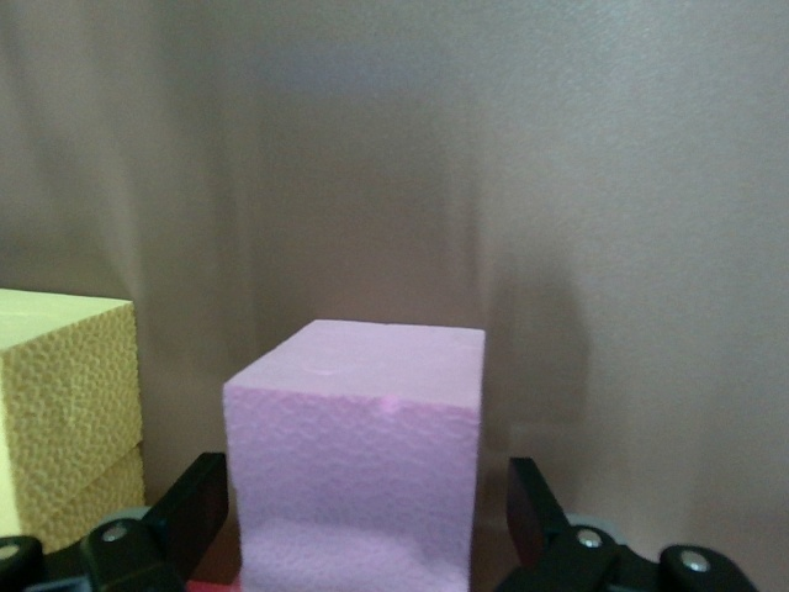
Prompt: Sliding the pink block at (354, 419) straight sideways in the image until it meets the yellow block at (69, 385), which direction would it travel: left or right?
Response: left

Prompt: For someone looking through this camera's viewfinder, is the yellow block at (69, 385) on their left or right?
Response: left

